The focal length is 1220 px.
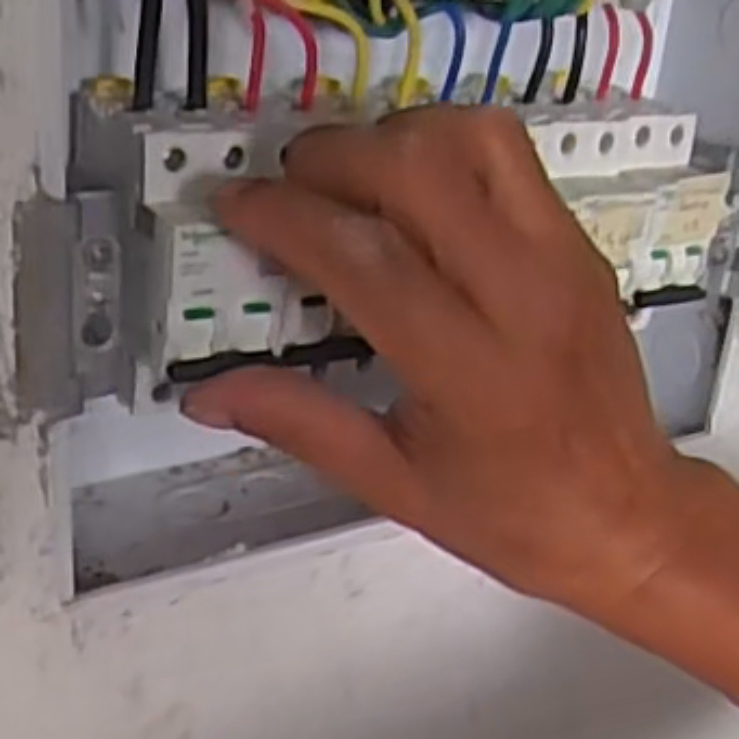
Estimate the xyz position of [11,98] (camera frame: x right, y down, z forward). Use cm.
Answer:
(-8.3, -6.3, 28.8)

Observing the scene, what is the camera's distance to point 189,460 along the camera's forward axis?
0.45 meters

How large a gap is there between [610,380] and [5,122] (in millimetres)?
168

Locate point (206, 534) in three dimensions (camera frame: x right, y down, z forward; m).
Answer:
(-0.054, 0.055, 0.405)

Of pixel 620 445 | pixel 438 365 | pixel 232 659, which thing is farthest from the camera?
pixel 232 659

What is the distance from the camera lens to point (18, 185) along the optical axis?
0.30m

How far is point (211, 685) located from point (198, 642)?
0.79 inches

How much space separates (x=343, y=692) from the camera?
444 mm

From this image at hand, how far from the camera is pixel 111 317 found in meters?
0.33

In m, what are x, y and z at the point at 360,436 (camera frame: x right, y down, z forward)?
(-0.002, 0.018, 0.332)

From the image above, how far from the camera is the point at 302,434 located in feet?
1.10

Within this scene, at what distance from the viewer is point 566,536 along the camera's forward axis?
328 millimetres

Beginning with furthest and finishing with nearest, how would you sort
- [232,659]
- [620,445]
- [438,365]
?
[232,659] → [620,445] → [438,365]

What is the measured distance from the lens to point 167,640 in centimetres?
37.9

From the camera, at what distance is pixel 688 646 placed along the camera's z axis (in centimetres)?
33.3

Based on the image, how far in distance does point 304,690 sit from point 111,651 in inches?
3.53

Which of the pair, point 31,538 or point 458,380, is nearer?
point 458,380

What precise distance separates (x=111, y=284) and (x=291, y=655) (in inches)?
6.13

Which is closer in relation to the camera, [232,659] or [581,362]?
[581,362]

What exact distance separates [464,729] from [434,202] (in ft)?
0.87

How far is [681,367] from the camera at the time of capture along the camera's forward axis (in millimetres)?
513

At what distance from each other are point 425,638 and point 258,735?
0.07m

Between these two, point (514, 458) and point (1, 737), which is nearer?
point (514, 458)
